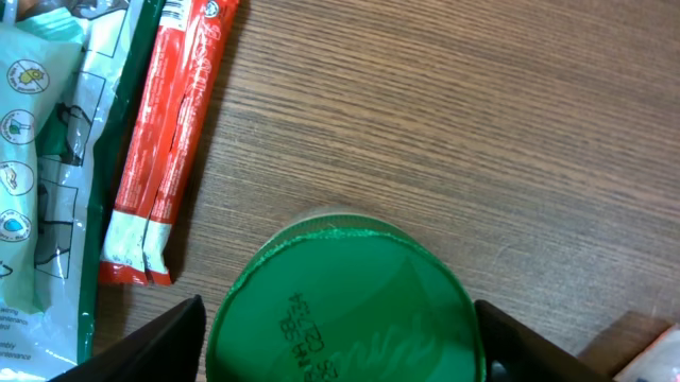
Query: Distance, the surface at (138, 74) to the surface at (599, 118) (cm)? Return JSON.
Result: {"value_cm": 21.8}
Query: Depth reading at the surface at (413, 96) (cm)? Return JSON.
Result: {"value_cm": 16.4}
Query: What's the camera depth reading for the surface at (138, 74) (cm)? Return JSON.
Result: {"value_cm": 15.1}
Query: Of the surface at (17, 246) and the surface at (223, 65), which lies nearer to the camera? Return JSON.
Result: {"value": "surface at (17, 246)"}
Query: How far back from the lens is the surface at (599, 118) (cm)? Return JSON.
Result: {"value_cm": 16.7}
Query: How far from the surface at (413, 96) is the surface at (223, 65) (cm)? Return JSON.
Result: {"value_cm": 9.1}
Query: Estimate depth: the surface at (542, 325). (in cm) Return JSON.
Result: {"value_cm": 16.8}
Query: From where this photo was taken, how far away is the surface at (262, 328) (cm)? Return JSON.
Result: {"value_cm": 7.8}
